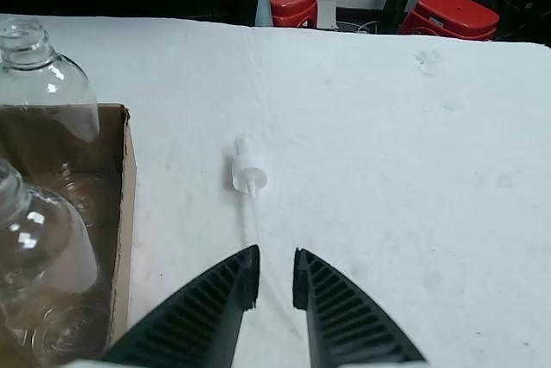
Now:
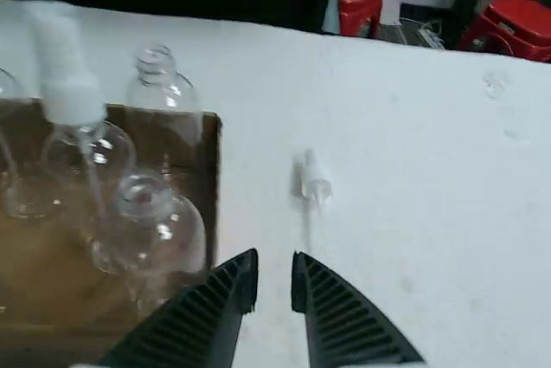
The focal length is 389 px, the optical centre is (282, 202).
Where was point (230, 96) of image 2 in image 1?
[147, 89]
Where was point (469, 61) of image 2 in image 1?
[400, 42]
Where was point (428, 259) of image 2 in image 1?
[376, 242]
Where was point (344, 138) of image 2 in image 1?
[278, 125]
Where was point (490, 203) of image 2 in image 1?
[434, 179]
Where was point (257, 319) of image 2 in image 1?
hidden
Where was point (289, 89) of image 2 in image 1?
[214, 78]
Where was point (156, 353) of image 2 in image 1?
on the gripper
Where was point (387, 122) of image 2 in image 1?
[323, 105]
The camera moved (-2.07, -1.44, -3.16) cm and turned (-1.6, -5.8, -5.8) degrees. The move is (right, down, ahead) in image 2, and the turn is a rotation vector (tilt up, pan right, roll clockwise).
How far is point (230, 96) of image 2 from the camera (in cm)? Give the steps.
Match in image 1: (147, 89)
Lens distortion: small
Corrected for the turn = (147, 89) rotated by (1.6, 5.8, 5.8) degrees = (201, 70)
Shift in x = 201 - 230 = -29 px
Pixels from centre = 201 - 282 = -81 px
Depth = (focal length * move right - pixels from centre * move ahead) / shift = (389 * (-2.07) - (-81) * (-3.16)) / (-29) = (-805.23 - 255.96) / (-29) = -1061.19 / (-29) = 36.6 cm
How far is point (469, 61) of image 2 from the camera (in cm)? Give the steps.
Match in image 1: (400, 42)
Lens distortion: small
Corrected for the turn = (400, 42) rotated by (1.6, 5.8, 5.8) degrees = (463, 38)
Shift in y = 38 - 61 = -23 px
Pixels from centre = 38 - 202 = -164 px
Depth = (focal length * move down - pixels from centre * move ahead) / shift = (389 * (-1.44) - (-164) * (-3.16)) / (-23) = (-560.16 - 518.24) / (-23) = -1078.4 / (-23) = 46.9 cm
